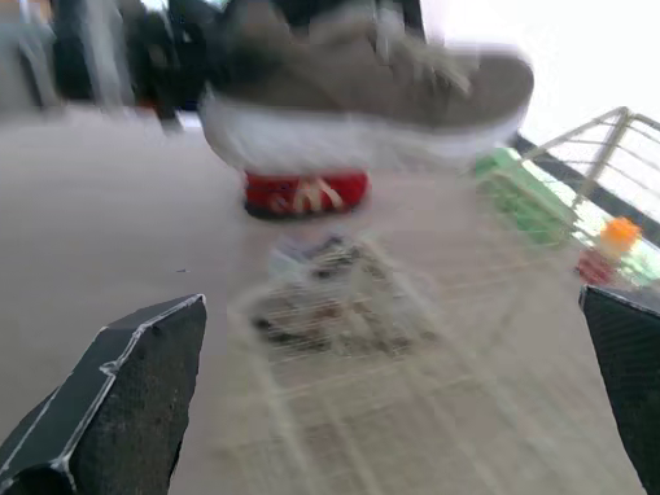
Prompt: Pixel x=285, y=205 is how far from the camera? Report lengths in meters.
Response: Roughly 0.473 meters.

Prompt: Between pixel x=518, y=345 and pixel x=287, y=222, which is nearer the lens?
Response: pixel x=518, y=345

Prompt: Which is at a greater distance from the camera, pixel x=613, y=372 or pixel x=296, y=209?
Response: Probably pixel x=296, y=209.

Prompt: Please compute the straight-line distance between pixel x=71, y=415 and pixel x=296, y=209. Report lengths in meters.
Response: About 0.418 meters apart.

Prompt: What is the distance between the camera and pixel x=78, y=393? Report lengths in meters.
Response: 0.065 meters, roughly.

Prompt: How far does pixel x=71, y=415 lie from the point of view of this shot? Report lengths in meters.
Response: I'd estimate 0.062 meters.

